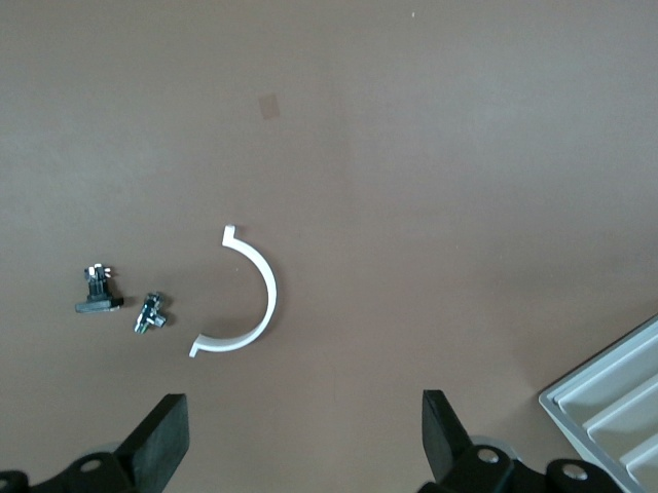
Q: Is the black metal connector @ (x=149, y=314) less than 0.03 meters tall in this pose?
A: yes
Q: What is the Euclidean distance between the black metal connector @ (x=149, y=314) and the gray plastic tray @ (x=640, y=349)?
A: 0.681 meters
